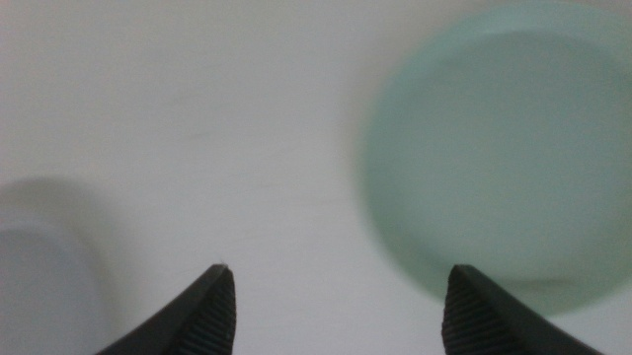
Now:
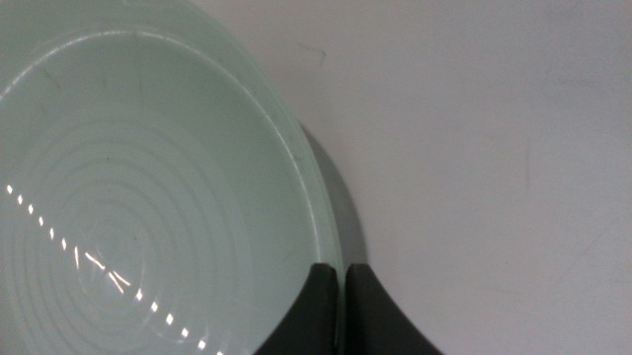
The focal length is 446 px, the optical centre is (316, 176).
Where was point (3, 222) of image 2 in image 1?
out of view
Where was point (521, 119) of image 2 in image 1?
[172, 173]
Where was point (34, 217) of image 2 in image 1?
out of view
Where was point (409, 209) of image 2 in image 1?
[134, 244]
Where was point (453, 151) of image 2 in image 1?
[145, 203]
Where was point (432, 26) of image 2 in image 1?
[113, 139]
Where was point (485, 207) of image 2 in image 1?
[170, 227]
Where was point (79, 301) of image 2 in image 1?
out of view
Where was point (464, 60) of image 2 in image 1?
[135, 152]
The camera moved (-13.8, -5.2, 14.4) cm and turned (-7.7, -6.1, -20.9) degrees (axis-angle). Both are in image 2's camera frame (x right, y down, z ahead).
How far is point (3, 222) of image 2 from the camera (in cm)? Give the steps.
Same point in image 1: out of view, so can't triangulate
Depth by eye ≈ 18.4 cm
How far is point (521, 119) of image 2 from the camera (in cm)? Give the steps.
Same point in image 1: (172, 173)
Lens distortion: small
Corrected for the turn = (172, 173) rotated by (7.7, 6.1, 20.9) degrees = (241, 72)
Shift in x = 241 - 521 = -280 px
Pixels from centre = 241 - 316 = -75 px
Depth = (focal length × move right - pixels from centre × move ahead) / shift = (446 × (-13.8) - (-75) × 14.4) / (-280) = (-6154.8 - (-1080)) / (-280) = -5074.8 / (-280) = 18.1 cm
